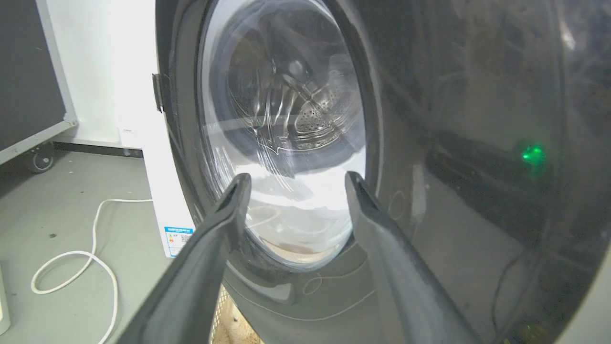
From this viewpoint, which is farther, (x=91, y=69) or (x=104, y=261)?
(x=91, y=69)

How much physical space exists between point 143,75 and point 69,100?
88.6 centimetres

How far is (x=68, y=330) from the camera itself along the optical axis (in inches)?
18.06

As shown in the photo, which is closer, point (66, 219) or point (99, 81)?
point (66, 219)

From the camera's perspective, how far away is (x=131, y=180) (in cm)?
92.4

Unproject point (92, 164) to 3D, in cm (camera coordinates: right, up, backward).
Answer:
(-92.3, 1.1, -98.6)

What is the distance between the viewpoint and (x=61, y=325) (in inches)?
18.27

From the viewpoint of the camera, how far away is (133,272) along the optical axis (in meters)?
0.595

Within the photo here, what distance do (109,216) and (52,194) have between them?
286 mm

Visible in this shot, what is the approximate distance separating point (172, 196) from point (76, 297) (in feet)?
1.143

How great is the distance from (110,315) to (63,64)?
959mm

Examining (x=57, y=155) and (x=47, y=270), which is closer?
(x=47, y=270)

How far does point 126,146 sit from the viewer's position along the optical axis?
1029mm

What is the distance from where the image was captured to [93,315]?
1.617 ft

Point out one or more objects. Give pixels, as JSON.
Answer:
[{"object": "door", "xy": [453, 144]}]

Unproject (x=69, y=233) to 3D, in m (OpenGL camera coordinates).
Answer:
(-0.706, -0.202, -0.670)

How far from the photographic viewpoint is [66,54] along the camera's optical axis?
834mm

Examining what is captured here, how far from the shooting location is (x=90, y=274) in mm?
570
